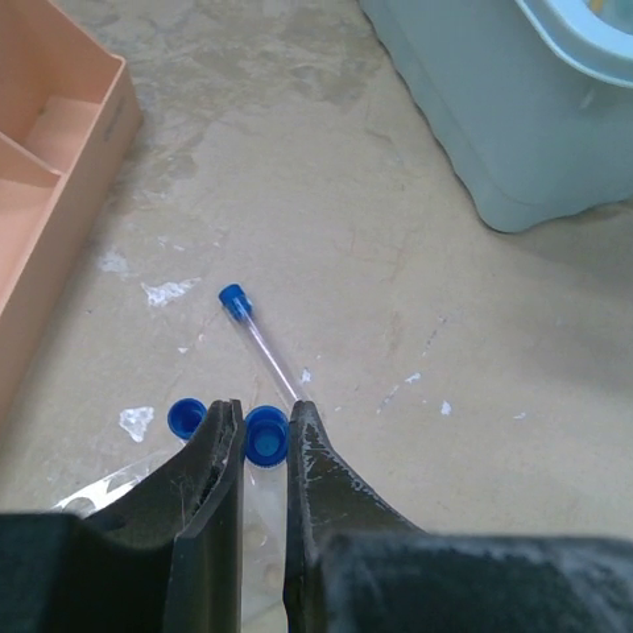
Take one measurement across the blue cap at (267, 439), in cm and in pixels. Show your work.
Physical size ≈ 1.5 cm
Opposite edges: (267, 405), (267, 467)
Apparent size = 467 − 405 = 62 px
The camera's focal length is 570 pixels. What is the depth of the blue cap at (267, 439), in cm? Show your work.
Distance from the camera = focal length × physical size ÷ apparent size = 570 × 1.5 ÷ 62 = 13.8 cm
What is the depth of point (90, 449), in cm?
26.8
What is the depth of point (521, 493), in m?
0.266
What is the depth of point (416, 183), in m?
0.336
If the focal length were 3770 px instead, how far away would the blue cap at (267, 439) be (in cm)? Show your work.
Distance from the camera = focal length × physical size ÷ apparent size = 3770 × 1.5 ÷ 62 = 91.2 cm
